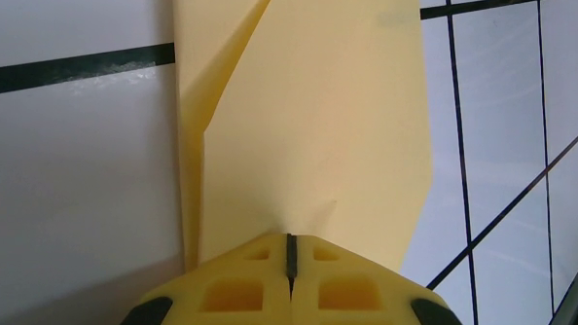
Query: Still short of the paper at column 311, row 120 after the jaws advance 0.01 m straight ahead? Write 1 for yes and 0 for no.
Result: 1
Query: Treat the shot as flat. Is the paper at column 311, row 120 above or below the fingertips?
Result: above
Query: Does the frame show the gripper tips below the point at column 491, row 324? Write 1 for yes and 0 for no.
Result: 0
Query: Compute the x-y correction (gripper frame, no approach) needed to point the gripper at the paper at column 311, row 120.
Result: right 0.005 m; up 0.026 m
